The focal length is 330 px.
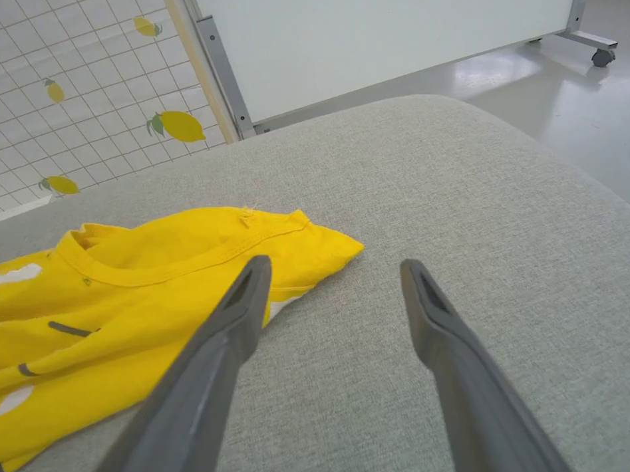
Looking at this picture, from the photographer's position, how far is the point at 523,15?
97.2 cm

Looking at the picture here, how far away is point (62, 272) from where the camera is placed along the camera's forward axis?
20.9 centimetres

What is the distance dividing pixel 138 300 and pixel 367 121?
0.275m

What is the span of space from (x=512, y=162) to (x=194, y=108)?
0.696 metres

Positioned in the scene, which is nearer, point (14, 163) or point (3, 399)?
point (3, 399)

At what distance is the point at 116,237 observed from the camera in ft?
0.737

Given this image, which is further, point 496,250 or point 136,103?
point 136,103

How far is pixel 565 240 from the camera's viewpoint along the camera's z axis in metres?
0.201

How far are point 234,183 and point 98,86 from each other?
23.43 inches

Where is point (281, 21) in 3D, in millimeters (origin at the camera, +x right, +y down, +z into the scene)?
(-84, -553, 836)

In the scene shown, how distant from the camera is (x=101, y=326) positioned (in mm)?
186

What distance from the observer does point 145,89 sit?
0.703m

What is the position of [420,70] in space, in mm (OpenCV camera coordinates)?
(332, -523, 1014)

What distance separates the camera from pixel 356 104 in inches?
40.75

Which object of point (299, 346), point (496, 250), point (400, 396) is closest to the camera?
point (400, 396)

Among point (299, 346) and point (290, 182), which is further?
point (290, 182)

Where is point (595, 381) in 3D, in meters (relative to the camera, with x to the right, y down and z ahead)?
(0.130, 0.068, 0.144)

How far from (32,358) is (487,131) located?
38.2 cm

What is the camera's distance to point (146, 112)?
735 mm

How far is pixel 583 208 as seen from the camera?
0.219 m

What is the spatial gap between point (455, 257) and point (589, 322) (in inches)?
2.93

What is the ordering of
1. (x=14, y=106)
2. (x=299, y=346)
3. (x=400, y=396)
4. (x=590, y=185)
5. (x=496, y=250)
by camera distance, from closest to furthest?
(x=400, y=396) → (x=299, y=346) → (x=496, y=250) → (x=590, y=185) → (x=14, y=106)

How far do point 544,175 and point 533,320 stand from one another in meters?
0.139
